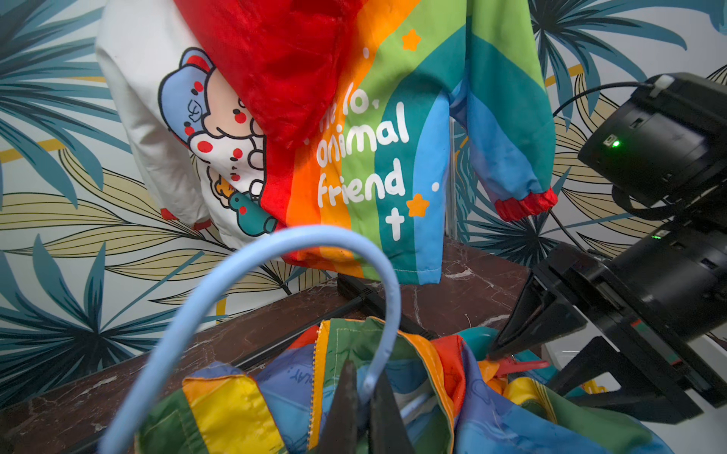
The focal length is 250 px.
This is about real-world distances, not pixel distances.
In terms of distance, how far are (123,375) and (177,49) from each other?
514 mm

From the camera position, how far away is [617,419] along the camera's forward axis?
0.516ft

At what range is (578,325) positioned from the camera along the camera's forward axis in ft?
0.540

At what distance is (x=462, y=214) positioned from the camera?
807 mm

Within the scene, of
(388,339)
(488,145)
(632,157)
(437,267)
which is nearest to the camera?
(388,339)

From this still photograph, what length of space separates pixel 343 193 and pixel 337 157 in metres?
0.038

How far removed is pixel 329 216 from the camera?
0.310 m

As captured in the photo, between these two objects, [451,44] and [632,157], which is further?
[451,44]

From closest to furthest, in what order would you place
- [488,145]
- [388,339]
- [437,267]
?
[388,339]
[488,145]
[437,267]

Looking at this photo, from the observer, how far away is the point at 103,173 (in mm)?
448

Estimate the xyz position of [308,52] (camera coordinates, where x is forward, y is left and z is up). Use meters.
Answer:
(0.235, 0.050, 0.151)

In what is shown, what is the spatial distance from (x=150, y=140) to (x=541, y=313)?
1.520ft

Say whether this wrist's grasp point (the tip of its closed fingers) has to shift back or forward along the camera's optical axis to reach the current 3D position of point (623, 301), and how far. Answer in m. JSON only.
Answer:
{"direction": "forward", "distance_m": 0.061}

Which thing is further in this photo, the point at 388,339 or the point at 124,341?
the point at 124,341

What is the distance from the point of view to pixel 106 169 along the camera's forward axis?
0.450 m

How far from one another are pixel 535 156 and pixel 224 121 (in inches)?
12.94

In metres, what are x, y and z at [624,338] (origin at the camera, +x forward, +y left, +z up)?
(0.155, -0.160, -0.064)

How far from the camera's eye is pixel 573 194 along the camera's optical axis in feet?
1.713

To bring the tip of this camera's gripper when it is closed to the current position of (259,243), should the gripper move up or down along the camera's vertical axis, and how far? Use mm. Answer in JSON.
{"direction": "up", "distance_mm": 47}

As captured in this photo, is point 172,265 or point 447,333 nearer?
point 447,333

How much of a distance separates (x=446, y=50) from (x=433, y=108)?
4.4 cm

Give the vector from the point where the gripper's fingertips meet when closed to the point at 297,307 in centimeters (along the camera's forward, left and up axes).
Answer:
(47.1, 14.6, -11.8)

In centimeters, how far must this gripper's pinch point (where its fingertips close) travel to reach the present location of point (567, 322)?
15.4

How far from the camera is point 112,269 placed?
0.479 m

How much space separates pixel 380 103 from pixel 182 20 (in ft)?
0.695

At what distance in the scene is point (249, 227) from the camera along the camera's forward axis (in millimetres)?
368

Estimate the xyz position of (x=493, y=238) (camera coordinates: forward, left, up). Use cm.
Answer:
(72.7, -37.2, -3.3)
